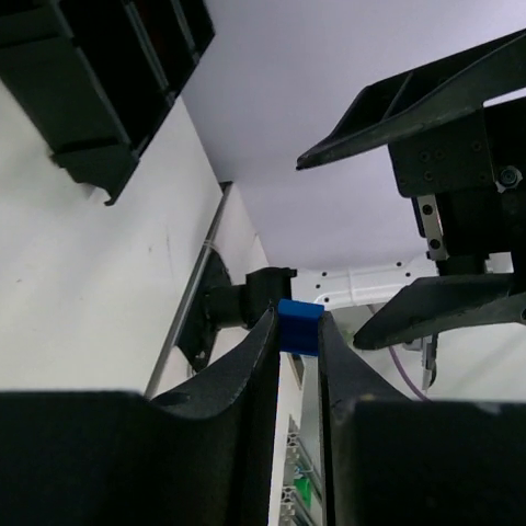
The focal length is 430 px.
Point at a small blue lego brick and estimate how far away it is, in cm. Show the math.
Location: (299, 327)
Endpoints: (295, 354), (301, 301)
Size in pixels = sqrt((301 - 295)^2 + (354 - 301)^2) = 53 px
Physical size ≈ 1.8 cm
Distance = focal length * physical size / size in pixels = 430 * 1.8 / 53 = 14.6 cm
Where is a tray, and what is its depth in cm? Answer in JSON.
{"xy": [88, 66], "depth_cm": 33.0}
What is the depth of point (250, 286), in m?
0.60
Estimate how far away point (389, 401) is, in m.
0.04
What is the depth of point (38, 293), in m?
0.36
